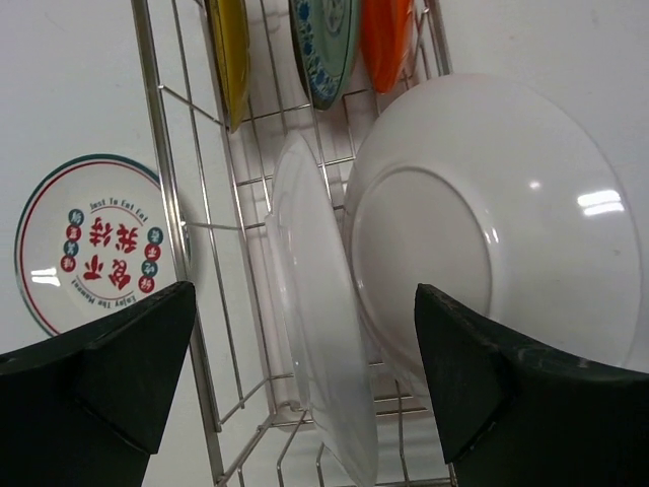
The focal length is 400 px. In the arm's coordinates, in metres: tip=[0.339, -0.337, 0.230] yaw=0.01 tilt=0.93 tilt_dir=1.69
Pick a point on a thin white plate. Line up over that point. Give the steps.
Thin white plate: pixel (319, 335)
Where the gripper would land: (307, 290)
Gap right in the picture ≈ 0.005 m
Gap up in the picture ≈ -0.017 m
Picture right, in the arm's axes = (cos(yaw), sin(yaw)) = (cos(0.01), sin(0.01)) = (1.000, 0.010)
Picture up, in the arm's axes = (-sin(yaw), cos(yaw)) = (-0.010, 1.000)
Move = gap right × picture right + gap up × picture up = 0.005 × (1.000, 0.010) + (-0.017) × (-0.010, 1.000) = (0.005, -0.017) m
Target = tip + move = (0.339, -0.337) + (0.005, -0.017) = (0.344, -0.354) m
Distance to move = √(0.005² + (-0.017)²) = 0.018 m
Already lined up (within 0.02 m)? 0.018 < 0.02, so yes
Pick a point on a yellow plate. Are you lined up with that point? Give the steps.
Yellow plate: pixel (228, 51)
Where the gripper would land: (307, 290)
Gap right in the picture ≈ -0.055 m
Gap up in the picture ≈ 0.132 m
Picture right, in the arm's axes = (cos(yaw), sin(yaw)) = (cos(0.01), sin(0.01)) = (1.000, 0.010)
Picture up, in the arm's axes = (-sin(yaw), cos(yaw)) = (-0.010, 1.000)
Move = gap right × picture right + gap up × picture up = -0.055 × (1.000, 0.010) + 0.132 × (-0.010, 1.000) = (-0.056, 0.131) m
Target = tip + move = (0.339, -0.337) + (-0.056, 0.131) = (0.283, -0.206) m
Distance to move = √((-0.056)² + 0.131²) = 0.142 m
Lined up (within 0.02 m)? 0.142 ≥ 0.02, so no
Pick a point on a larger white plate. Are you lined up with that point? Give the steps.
Larger white plate: pixel (487, 223)
Where the gripper would land: (307, 290)
Gap right in the picture ≈ 0.075 m
Gap up in the picture ≈ 0.028 m
Picture right, in the arm's axes = (cos(yaw), sin(yaw)) = (cos(0.01), sin(0.01)) = (1.000, 0.010)
Picture up, in the arm's axes = (-sin(yaw), cos(yaw)) = (-0.010, 1.000)
Move = gap right × picture right + gap up × picture up = 0.075 × (1.000, 0.010) + 0.028 × (-0.010, 1.000) = (0.075, 0.029) m
Target = tip + move = (0.339, -0.337) + (0.075, 0.029) = (0.414, -0.308) m
Distance to move = √(0.075² + 0.029²) = 0.080 m
Lined up (within 0.02 m)? 0.080 ≥ 0.02, so no
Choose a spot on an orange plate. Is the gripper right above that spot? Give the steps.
Orange plate: pixel (385, 41)
Where the gripper would land: (307, 290)
Gap right in the picture ≈ 0.033 m
Gap up in the picture ≈ 0.137 m
Picture right, in the arm's axes = (cos(yaw), sin(yaw)) = (cos(0.01), sin(0.01)) = (1.000, 0.010)
Picture up, in the arm's axes = (-sin(yaw), cos(yaw)) = (-0.010, 1.000)
Move = gap right × picture right + gap up × picture up = 0.033 × (1.000, 0.010) + 0.137 × (-0.010, 1.000) = (0.032, 0.137) m
Target = tip + move = (0.339, -0.337) + (0.032, 0.137) = (0.371, -0.200) m
Distance to move = √(0.032² + 0.137²) = 0.141 m
Lined up (within 0.02 m)? 0.141 ≥ 0.02, so no
